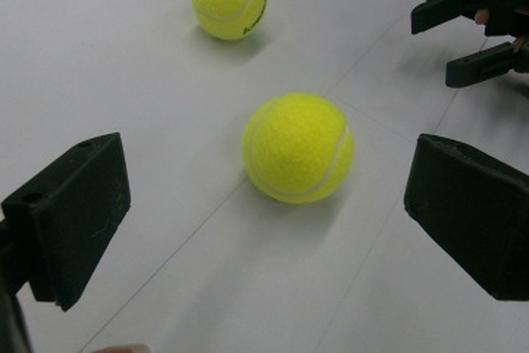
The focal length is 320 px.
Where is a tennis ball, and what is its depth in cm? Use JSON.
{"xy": [297, 136], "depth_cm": 16.4}
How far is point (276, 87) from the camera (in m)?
0.272
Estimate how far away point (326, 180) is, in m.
0.173
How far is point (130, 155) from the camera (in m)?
0.213
